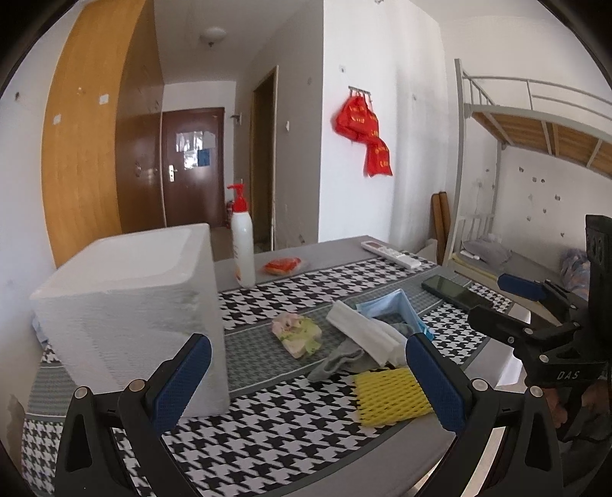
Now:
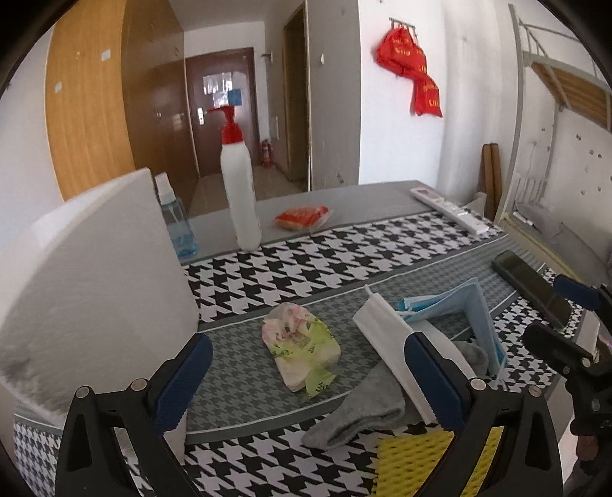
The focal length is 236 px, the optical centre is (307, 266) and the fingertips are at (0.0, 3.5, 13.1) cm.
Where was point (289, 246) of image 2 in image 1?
[276, 285]
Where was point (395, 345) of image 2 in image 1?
[355, 327]
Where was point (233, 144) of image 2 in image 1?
[242, 212]
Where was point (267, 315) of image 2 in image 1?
[273, 319]
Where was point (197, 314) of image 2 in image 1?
[222, 325]
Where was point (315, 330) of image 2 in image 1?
[305, 323]
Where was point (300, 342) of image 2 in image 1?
[296, 331]
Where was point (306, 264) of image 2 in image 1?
[290, 295]
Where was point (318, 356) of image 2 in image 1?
[309, 333]
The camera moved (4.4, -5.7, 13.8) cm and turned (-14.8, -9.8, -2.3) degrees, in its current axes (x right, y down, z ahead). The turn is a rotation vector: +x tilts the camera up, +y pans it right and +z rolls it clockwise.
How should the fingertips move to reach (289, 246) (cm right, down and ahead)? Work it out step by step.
In image 1: (276, 285)
Lens distortion: small
Corrected for the turn = (276, 285) rotated by (14.8, 9.8, 2.3) degrees = (317, 223)
Disparity in x = 317 - 289 = 28 px
Pixels from centre = 317 - 307 = 10 px
Depth = (focal length · move right - pixels from centre · move ahead) / disparity = (236 · 4.4 - 10 · 13.8) / 28 = (1038.4 - 138) / 28 = 900.4 / 28 = 32.2 cm
Right of the camera = (x - centre x) · depth / focal length = (289 - 307) · 32.2 / 236 = -2.5 cm
Down from the camera = (y - centre y) · depth / focal length = (246 - 266) · 32.2 / 236 = -2.7 cm
Offset = (right, down, depth) - fingertips = (-2.5, -2.7, 32.2) - (0.0, 3.5, 13.1) = (-2.5, -6.2, 19.1) cm
Would closing now pinch that exact spot? no
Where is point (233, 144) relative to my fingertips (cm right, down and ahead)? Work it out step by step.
In image 1: (242, 212)
Lens distortion: too large to triangulate
Depth ≈ 24.8 cm
Right of the camera ≈ -9.0 cm
Down from the camera ≈ -14.7 cm
Offset = (right, down, depth) - fingertips = (-9.0, -14.7, 24.8) - (0.0, 3.5, 13.1) = (-9.0, -18.2, 11.7) cm
Would closing now pinch that exact spot? no
